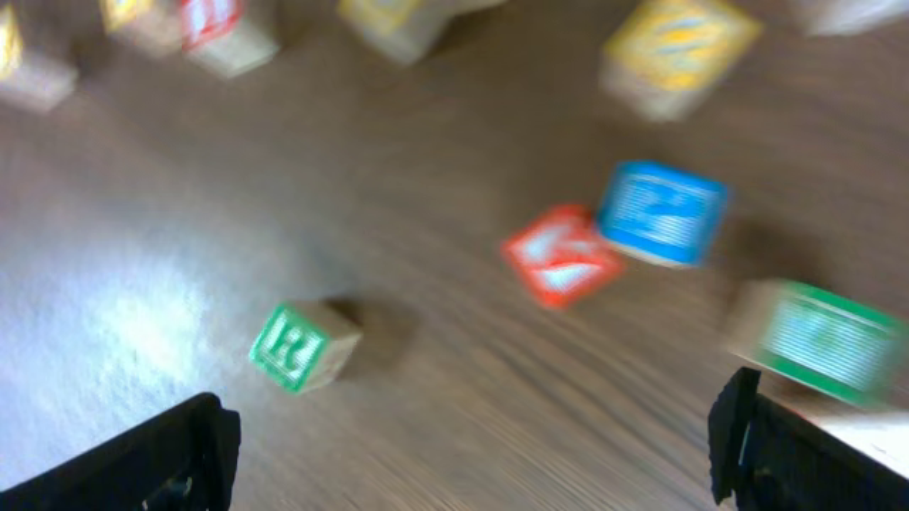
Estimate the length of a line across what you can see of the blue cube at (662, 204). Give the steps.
Actual size ≈ 3.4 cm
Edges: (645, 258), (674, 169)
Apparent size = √((674 − 645)² + (258 − 169)²) = 94 px
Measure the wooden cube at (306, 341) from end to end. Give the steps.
Actual size ≈ 4.1 cm
Edges: (279, 385), (328, 308)
Apparent size = √((328 − 279)² + (385 − 308)²) = 91 px
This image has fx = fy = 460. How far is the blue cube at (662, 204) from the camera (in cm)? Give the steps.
Depth = focal length × actual size / apparent size = 460 × 3.4 / 94 = 16.6 cm
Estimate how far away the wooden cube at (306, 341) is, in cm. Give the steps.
Depth = focal length × actual size / apparent size = 460 × 4.1 / 91 = 20.7 cm
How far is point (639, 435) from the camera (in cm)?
18.8
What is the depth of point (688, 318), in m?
0.19
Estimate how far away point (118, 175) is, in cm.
27.3
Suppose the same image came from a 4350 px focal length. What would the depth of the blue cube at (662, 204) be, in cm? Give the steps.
Depth = focal length × actual size / apparent size = 4350 × 3.4 / 94 = 157.3 cm
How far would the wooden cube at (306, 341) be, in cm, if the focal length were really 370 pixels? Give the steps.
Depth = focal length × actual size / apparent size = 370 × 4.1 / 91 = 16.7 cm
